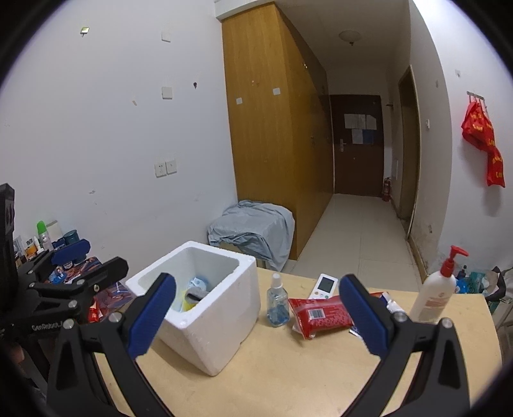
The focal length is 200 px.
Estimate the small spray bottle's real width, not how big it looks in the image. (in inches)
1.6 inches
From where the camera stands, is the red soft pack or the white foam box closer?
the white foam box
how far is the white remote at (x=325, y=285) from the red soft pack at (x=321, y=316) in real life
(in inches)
5.2 inches
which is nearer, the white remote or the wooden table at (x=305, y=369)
the wooden table
